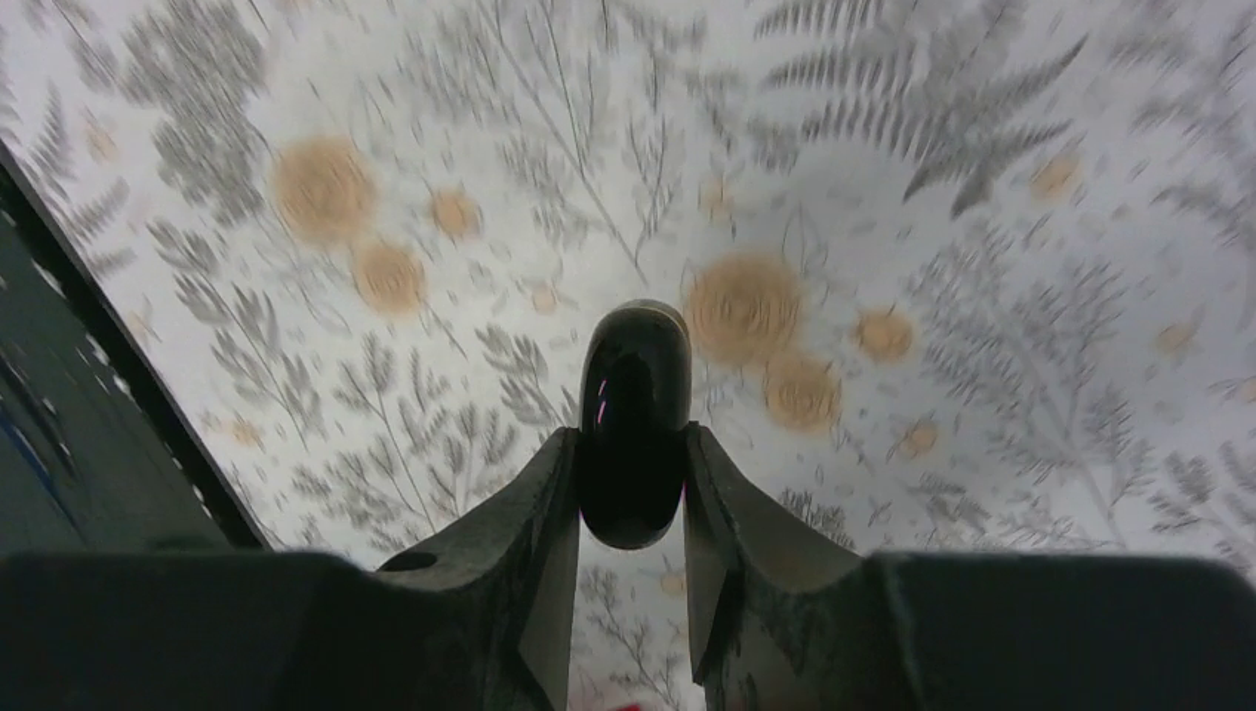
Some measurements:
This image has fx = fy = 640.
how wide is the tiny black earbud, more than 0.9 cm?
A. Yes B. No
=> A. Yes
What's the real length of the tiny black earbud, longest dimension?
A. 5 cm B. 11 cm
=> A. 5 cm
